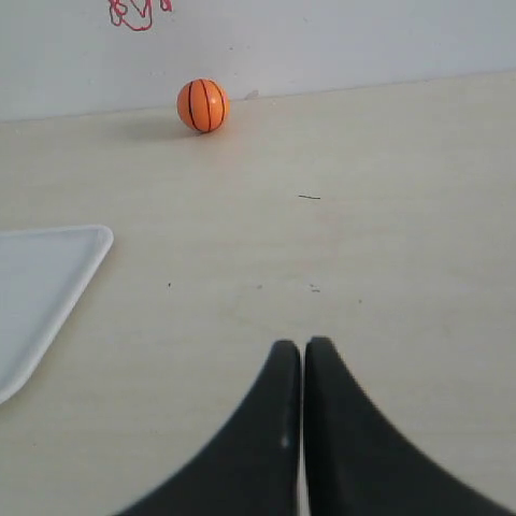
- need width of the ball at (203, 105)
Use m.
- 0.06 m
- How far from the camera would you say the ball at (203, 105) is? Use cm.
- 61 cm
